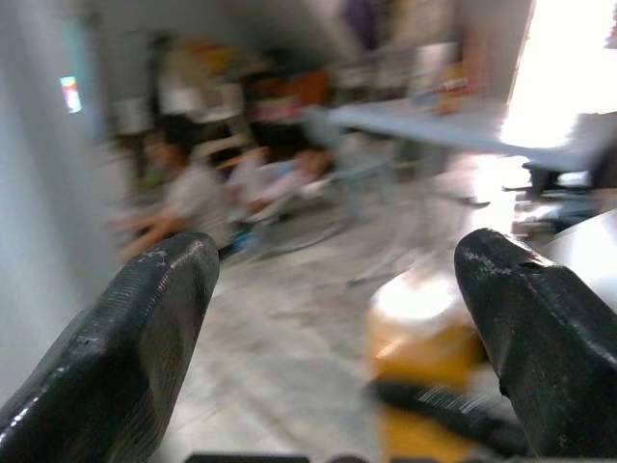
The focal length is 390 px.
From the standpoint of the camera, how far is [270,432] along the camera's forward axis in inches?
35.67

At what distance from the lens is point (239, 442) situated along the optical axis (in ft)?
2.918

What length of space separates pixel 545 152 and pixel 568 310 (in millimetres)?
985

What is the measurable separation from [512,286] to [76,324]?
7.7 centimetres

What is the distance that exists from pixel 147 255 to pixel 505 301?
0.072 m

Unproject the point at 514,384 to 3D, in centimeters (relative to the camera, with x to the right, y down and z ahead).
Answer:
(3.9, 2.9, 7.4)

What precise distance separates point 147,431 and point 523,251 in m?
0.079

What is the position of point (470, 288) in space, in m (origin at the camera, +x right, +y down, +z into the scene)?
(0.038, 0.014, 0.093)

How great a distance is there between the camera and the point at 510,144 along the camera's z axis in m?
0.910

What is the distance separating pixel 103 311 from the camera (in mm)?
62

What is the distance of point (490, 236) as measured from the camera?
0.308 feet

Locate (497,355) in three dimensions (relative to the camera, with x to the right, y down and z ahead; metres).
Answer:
(0.038, 0.025, 0.079)

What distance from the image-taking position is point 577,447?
63 millimetres

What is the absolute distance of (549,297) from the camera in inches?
2.61

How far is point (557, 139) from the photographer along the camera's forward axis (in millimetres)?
925

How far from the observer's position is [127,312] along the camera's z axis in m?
0.062
